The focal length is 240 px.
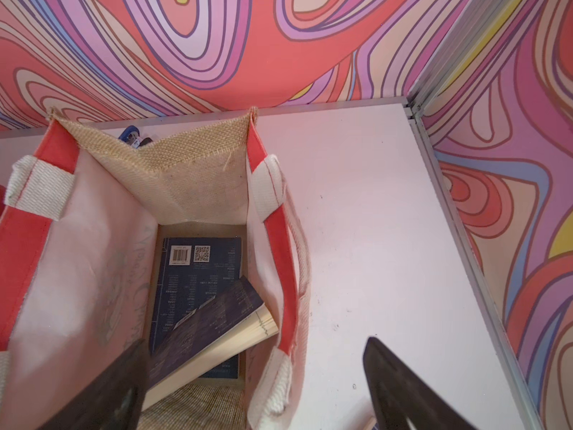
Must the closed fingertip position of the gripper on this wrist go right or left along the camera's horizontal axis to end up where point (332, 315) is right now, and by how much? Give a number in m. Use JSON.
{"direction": "right", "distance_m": 0.077}

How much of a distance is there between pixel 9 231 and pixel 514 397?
601mm

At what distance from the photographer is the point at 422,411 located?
67 millimetres

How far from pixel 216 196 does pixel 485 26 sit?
488mm

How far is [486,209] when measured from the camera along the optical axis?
0.441 m

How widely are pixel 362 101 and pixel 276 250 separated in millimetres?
475

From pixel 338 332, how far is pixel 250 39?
46.4 centimetres

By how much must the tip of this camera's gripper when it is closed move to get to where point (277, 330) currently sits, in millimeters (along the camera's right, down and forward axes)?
(3, 34, 96)

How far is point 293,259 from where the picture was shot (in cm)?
17.2

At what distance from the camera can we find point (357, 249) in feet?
1.372

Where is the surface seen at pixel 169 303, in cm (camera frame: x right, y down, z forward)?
(-17.9, 12.6, 34.6)

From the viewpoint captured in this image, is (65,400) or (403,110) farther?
(403,110)

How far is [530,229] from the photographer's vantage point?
37.9 centimetres

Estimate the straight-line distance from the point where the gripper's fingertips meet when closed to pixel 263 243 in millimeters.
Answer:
122

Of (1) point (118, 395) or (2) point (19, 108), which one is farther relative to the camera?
(2) point (19, 108)

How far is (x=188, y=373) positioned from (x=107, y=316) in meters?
0.147

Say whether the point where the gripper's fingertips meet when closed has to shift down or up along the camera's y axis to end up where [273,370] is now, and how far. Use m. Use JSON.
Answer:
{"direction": "down", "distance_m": 0.039}

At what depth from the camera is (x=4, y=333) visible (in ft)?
0.486

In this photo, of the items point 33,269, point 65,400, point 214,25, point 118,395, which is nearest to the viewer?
point 118,395

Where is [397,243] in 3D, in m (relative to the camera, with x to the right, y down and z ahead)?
(0.182, 0.045, 0.429)

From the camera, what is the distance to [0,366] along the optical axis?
0.142 metres

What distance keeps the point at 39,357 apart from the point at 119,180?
0.166 metres

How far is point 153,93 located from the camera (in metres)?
0.453

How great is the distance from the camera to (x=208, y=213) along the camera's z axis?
1.154 ft

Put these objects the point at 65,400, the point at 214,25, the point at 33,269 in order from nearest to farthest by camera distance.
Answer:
the point at 33,269 → the point at 65,400 → the point at 214,25

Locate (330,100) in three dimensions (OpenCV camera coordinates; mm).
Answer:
(91, -235, 544)

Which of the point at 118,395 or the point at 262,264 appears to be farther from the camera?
the point at 262,264
